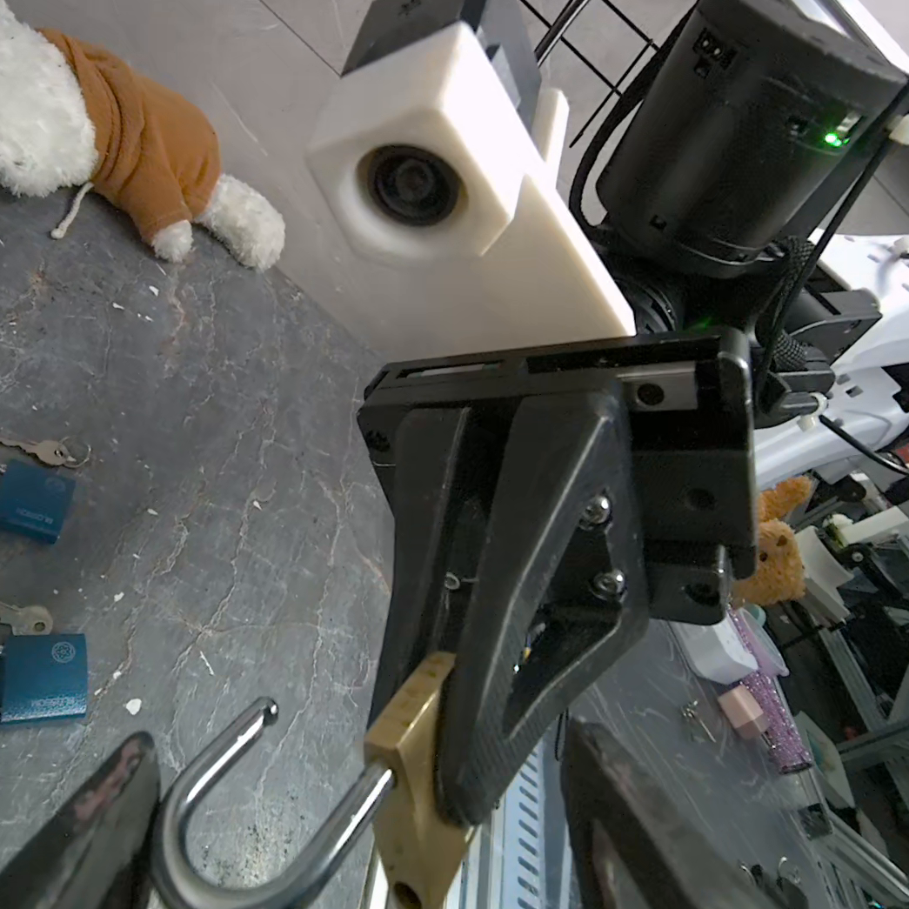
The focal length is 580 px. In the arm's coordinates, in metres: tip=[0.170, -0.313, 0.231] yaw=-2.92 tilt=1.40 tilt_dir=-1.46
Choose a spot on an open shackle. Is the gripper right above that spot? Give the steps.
Open shackle: at (341, 831)
Where the gripper would land: (364, 773)
Gap right in the image ≈ -0.004 m
Gap up in the image ≈ -0.008 m
Image right, in the arm's axes = (cos(yaw), sin(yaw)) = (cos(-2.92), sin(-2.92)) = (-0.976, -0.220)
Image up, in the arm's axes = (-sin(yaw), cos(yaw)) = (0.220, -0.976)
Move = gap right × image right + gap up × image up = -0.004 × (-0.976, -0.220) + (-0.008) × (0.220, -0.976) = (0.002, 0.009) m
New position = tip + move = (0.170, -0.313) + (0.002, 0.009) = (0.172, -0.304) m
Length of the move = √(0.002² + 0.009²) = 0.009 m
Lined up (within 0.02 m)? 0.009 < 0.02, so yes
